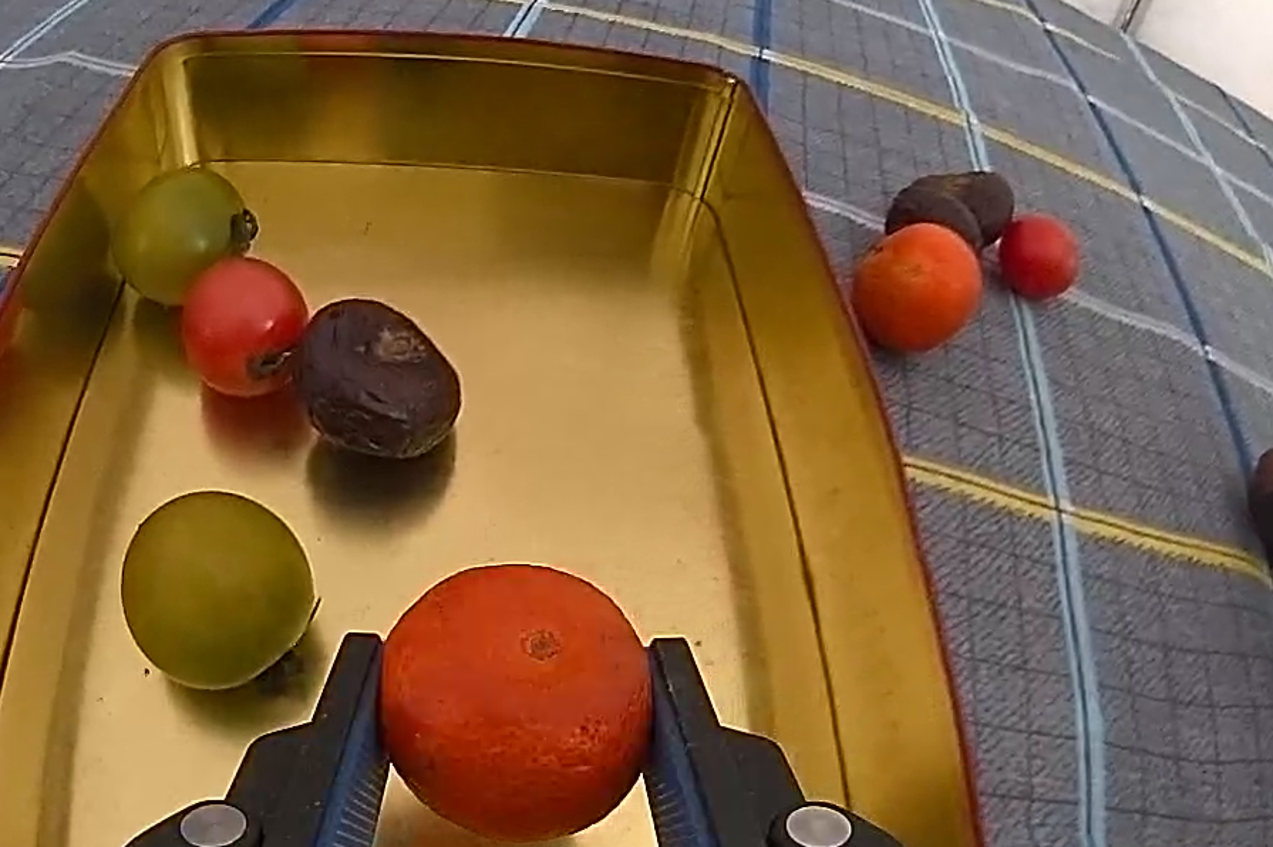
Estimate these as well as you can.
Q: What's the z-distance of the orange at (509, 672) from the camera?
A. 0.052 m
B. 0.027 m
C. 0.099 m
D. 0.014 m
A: C
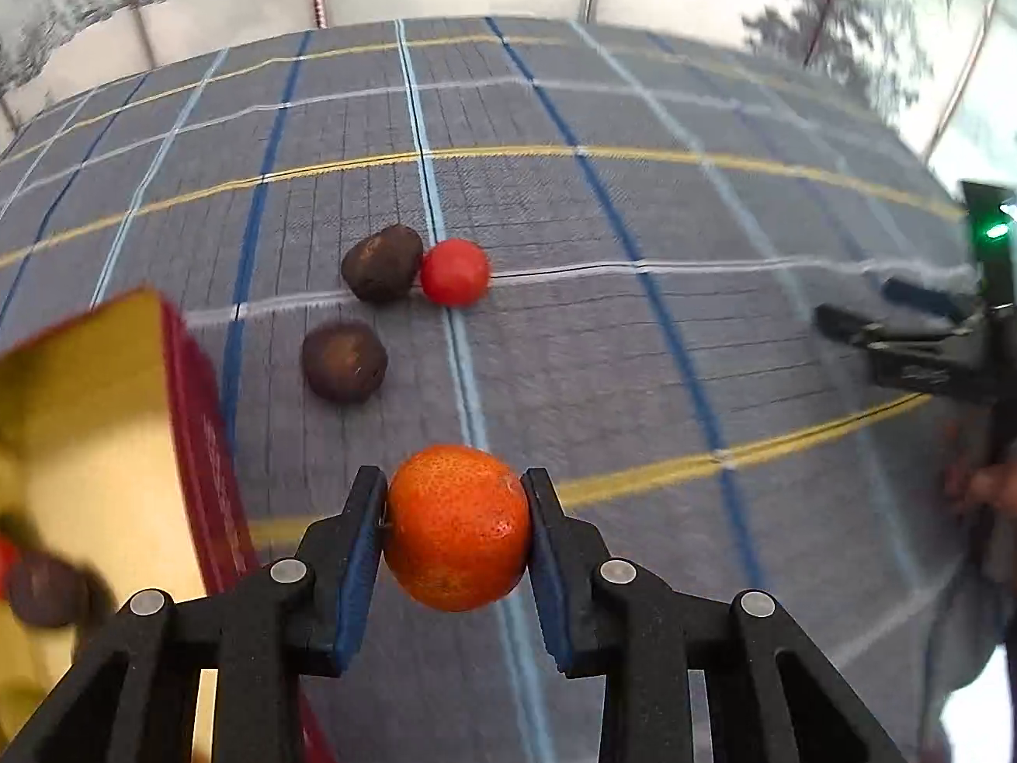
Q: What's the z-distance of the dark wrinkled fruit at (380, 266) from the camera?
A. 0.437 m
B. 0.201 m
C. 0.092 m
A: B
